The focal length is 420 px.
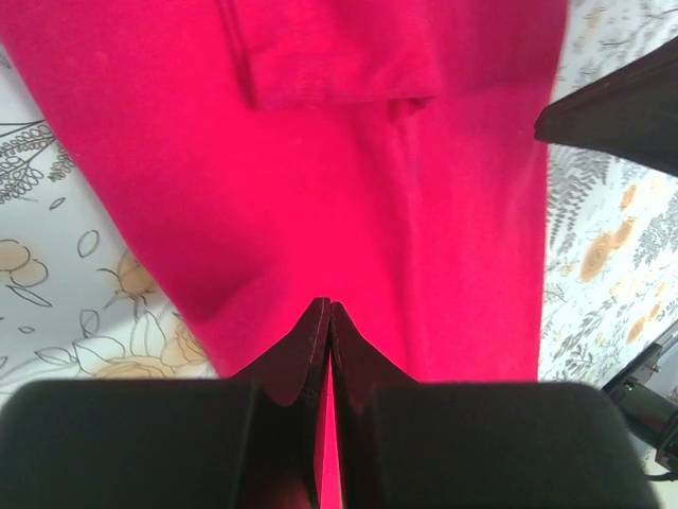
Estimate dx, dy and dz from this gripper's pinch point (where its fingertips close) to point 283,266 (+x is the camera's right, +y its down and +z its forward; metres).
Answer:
(-0.018, -0.015, 0.023)

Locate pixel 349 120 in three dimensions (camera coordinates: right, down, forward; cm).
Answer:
(0.7, -5.4, 16.3)

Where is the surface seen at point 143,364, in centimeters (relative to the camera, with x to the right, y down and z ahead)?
(-7.3, 4.1, 16.0)

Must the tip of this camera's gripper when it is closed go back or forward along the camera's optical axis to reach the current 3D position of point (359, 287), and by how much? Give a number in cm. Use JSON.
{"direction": "forward", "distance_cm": 5.4}

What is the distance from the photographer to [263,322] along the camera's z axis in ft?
0.58

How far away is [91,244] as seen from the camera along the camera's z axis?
0.440 feet

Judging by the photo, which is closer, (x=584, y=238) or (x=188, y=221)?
(x=188, y=221)

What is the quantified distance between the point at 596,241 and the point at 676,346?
44.7cm

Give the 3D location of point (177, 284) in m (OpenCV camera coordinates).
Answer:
(-0.055, 0.009, 0.149)

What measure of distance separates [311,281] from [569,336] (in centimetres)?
31.7

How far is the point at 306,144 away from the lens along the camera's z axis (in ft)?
0.52

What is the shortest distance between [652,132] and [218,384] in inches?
7.24

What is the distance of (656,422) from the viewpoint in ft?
1.64

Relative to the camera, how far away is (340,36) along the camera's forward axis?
141 millimetres

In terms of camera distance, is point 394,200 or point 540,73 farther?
point 540,73

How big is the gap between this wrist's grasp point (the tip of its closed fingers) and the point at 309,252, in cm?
3.6

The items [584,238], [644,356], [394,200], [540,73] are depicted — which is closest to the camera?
[394,200]

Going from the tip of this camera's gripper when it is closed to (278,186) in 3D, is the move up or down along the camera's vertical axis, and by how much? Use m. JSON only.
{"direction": "up", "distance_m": 0.045}

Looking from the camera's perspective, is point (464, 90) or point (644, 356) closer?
point (464, 90)

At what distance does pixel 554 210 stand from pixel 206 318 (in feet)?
0.80

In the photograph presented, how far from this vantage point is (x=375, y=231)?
0.19 metres

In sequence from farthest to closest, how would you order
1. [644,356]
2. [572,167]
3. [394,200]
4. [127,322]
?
[644,356] > [572,167] > [394,200] > [127,322]

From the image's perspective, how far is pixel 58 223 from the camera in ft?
0.42

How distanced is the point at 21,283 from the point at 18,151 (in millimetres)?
41

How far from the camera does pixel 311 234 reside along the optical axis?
176 mm

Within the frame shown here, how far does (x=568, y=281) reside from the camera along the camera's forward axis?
1.123 ft

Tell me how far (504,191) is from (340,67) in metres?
0.14
